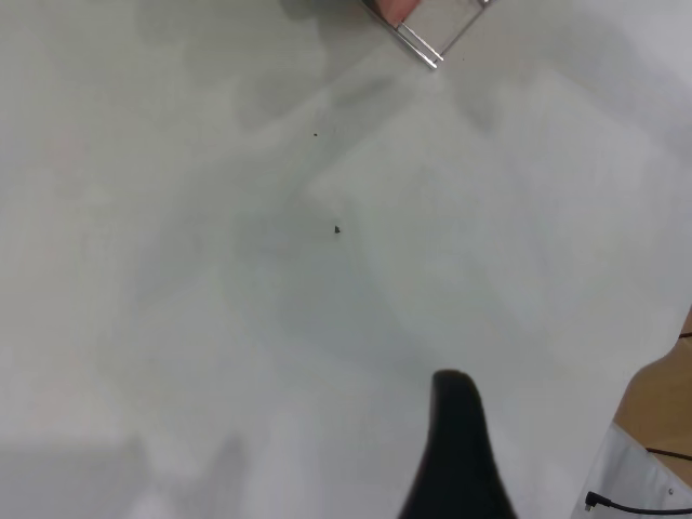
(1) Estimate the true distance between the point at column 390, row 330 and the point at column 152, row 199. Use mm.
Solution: About 163 millimeters, straight-line.
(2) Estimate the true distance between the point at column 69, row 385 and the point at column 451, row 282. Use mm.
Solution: About 241 millimeters, straight-line.
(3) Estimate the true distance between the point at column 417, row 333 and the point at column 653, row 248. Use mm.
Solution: About 235 millimeters, straight-line.
